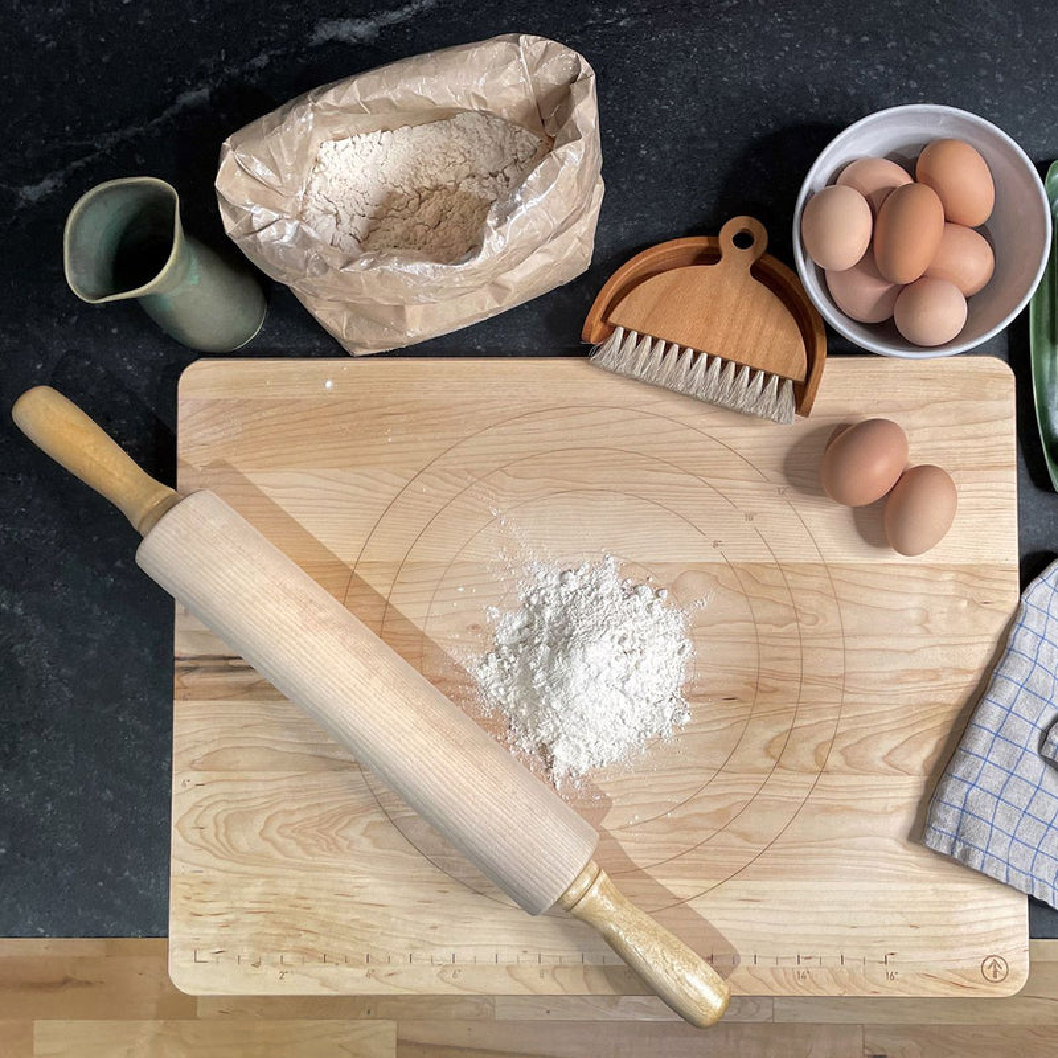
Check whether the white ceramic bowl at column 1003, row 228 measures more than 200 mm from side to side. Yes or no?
No
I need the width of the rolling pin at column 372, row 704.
Roughly 54 mm.
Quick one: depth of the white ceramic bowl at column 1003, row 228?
That's 855 mm.
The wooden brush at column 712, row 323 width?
Close to 135 mm.
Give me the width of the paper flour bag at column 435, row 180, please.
206 mm
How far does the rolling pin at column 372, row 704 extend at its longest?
496 mm or so.
